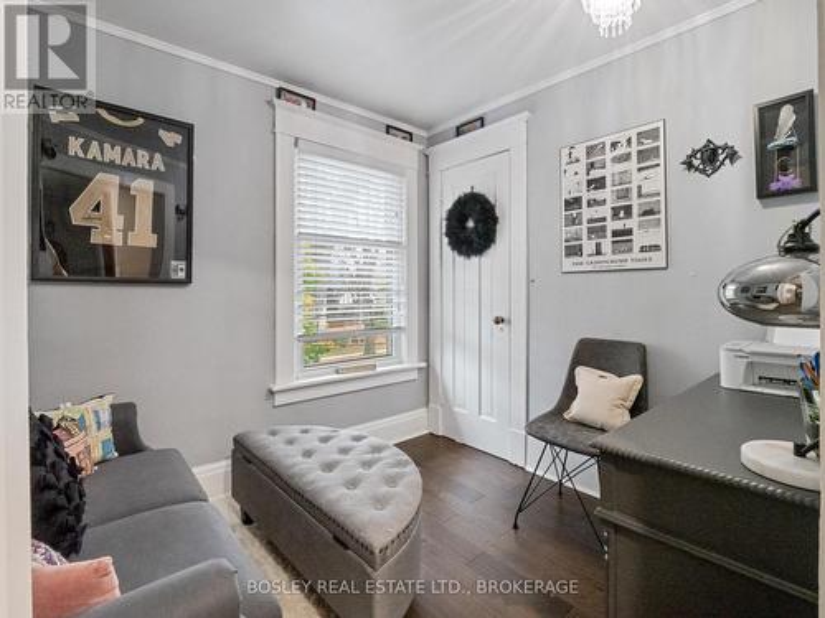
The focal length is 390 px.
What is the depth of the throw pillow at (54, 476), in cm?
98.0
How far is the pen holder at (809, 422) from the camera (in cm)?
83.9
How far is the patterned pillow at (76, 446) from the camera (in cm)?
165.4
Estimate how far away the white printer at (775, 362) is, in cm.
148.1
